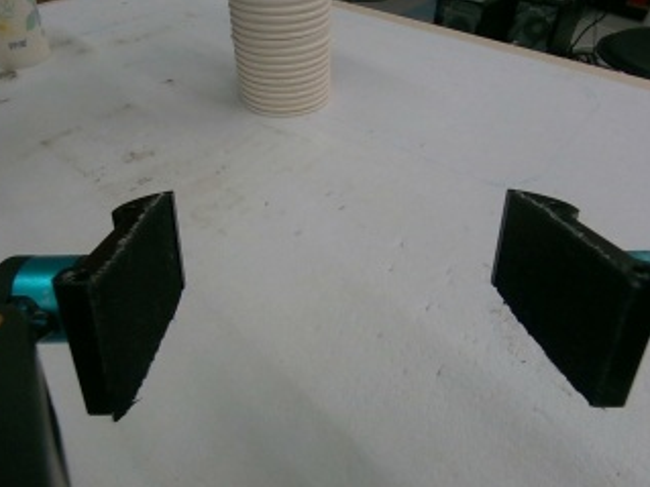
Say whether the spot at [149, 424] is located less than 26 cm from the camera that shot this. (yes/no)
Yes
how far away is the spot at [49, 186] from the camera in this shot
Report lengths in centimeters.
~27.1 cm
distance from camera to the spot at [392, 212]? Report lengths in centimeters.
~25.6 cm
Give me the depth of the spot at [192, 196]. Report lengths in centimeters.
~26.6 cm
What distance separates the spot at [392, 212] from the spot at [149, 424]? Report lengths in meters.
~0.164 m
